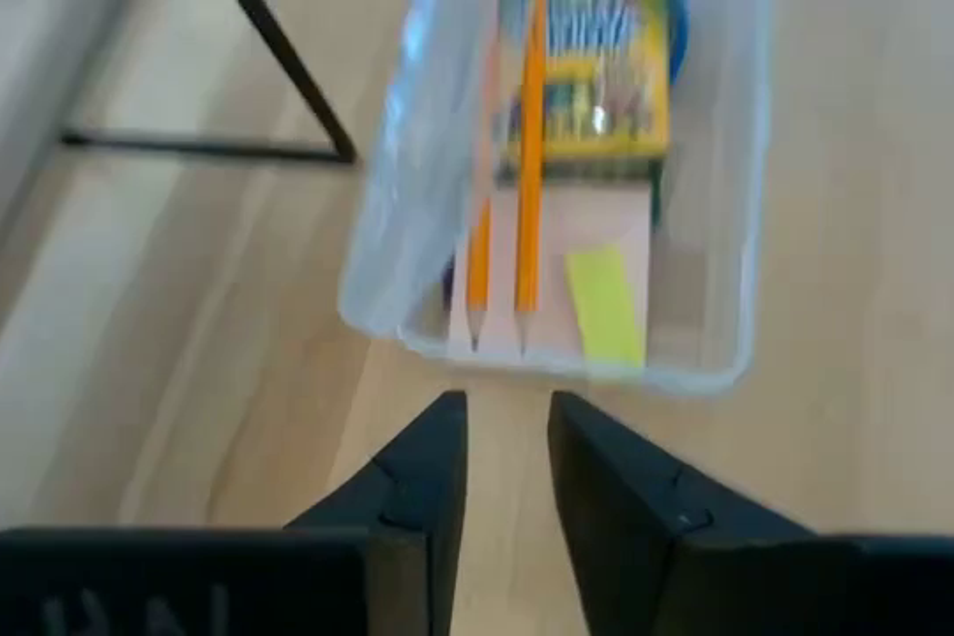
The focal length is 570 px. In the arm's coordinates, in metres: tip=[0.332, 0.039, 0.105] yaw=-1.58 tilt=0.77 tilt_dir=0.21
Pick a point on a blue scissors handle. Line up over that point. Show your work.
Blue scissors handle: pixel (677, 27)
Spot straight below the gripper: (546, 490)
Gap right in the picture ≈ 0.069 m
Gap up in the picture ≈ 0.183 m
Picture right, in the arm's axes = (cos(yaw), sin(yaw)) = (cos(-1.58), sin(-1.58)) = (-0.009, -1.000)
Picture up, in the arm's axes = (-sin(yaw), cos(yaw)) = (1.000, -0.009)
Move = gap right × picture right + gap up × picture up = 0.069 × (-0.009, -1.000) + 0.183 × (1.000, -0.009) = (0.182, -0.071) m
New position = tip + move = (0.332, 0.039) + (0.182, -0.071) = (0.514, -0.032) m
Length of the move = √(0.182² + (-0.071)²) = 0.195 m
Already lined up (within 0.02 m)? 0.195 ≥ 0.02, so no
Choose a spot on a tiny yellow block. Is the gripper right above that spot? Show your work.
Tiny yellow block: pixel (603, 302)
Spot straight below the gripper: (546, 490)
Gap right in the picture ≈ 0.027 m
Gap up in the picture ≈ 0.067 m
Picture right, in the arm's axes = (cos(yaw), sin(yaw)) = (cos(-1.58), sin(-1.58)) = (-0.009, -1.000)
Picture up, in the arm's axes = (-sin(yaw), cos(yaw)) = (1.000, -0.009)
Move = gap right × picture right + gap up × picture up = 0.027 × (-0.009, -1.000) + 0.067 × (1.000, -0.009) = (0.067, -0.028) m
New position = tip + move = (0.332, 0.039) + (0.067, -0.028) = (0.399, 0.011) m
Length of the move = √(0.067² + (-0.028)²) = 0.073 m
Lined up (within 0.02 m)? 0.073 ≥ 0.02, so no
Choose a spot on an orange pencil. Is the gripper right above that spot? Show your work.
Orange pencil: pixel (530, 159)
Spot straight below the gripper: (546, 490)
Gap right in the picture ≈ 0.004 m
Gap up in the picture ≈ 0.122 m
Picture right, in the arm's axes = (cos(yaw), sin(yaw)) = (cos(-1.58), sin(-1.58)) = (-0.009, -1.000)
Picture up, in the arm's axes = (-sin(yaw), cos(yaw)) = (1.000, -0.009)
Move = gap right × picture right + gap up × picture up = 0.004 × (-0.009, -1.000) + 0.122 × (1.000, -0.009) = (0.122, -0.005) m
New position = tip + move = (0.332, 0.039) + (0.122, -0.005) = (0.454, 0.034) m
Length of the move = √(0.122² + (-0.005)²) = 0.122 m
Lined up (within 0.02 m)? 0.122 ≥ 0.02, so no
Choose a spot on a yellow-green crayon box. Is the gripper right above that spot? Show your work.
Yellow-green crayon box: pixel (603, 71)
Spot straight below the gripper: (546, 490)
Gap right in the picture ≈ 0.036 m
Gap up in the picture ≈ 0.154 m
Picture right, in the arm's axes = (cos(yaw), sin(yaw)) = (cos(-1.58), sin(-1.58)) = (-0.009, -1.000)
Picture up, in the arm's axes = (-sin(yaw), cos(yaw)) = (1.000, -0.009)
Move = gap right × picture right + gap up × picture up = 0.036 × (-0.009, -1.000) + 0.154 × (1.000, -0.009) = (0.154, -0.037) m
New position = tip + move = (0.332, 0.039) + (0.154, -0.037) = (0.486, 0.002) m
Length of the move = √(0.154² + (-0.037)²) = 0.158 m
Lined up (within 0.02 m)? 0.158 ≥ 0.02, so no
